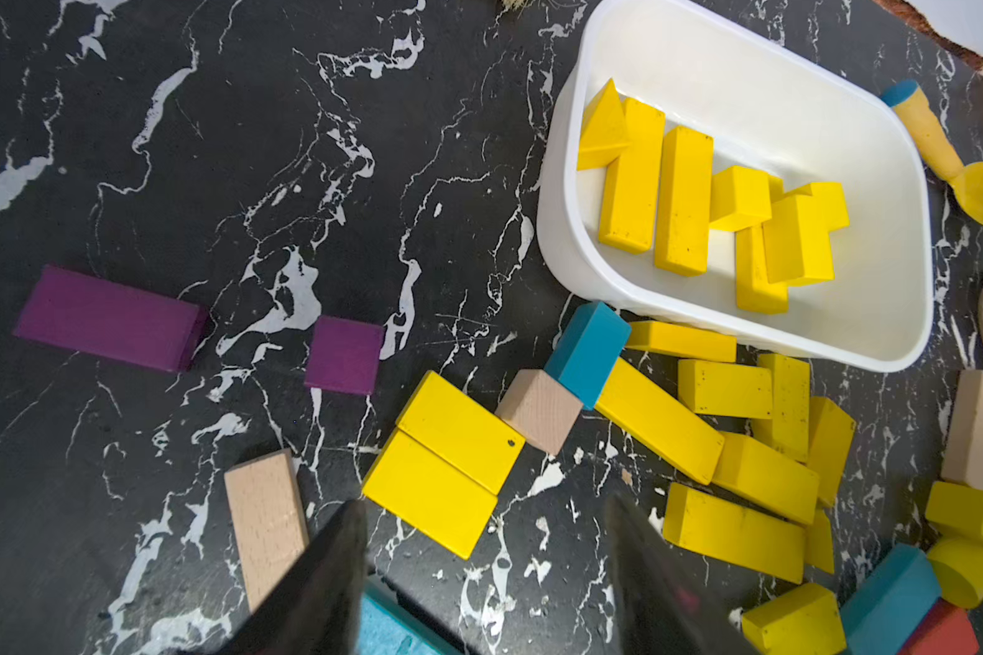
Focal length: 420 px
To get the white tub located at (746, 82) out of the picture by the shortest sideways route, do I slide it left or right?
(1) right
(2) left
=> 1
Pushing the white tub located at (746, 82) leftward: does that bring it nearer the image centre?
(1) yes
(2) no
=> 1
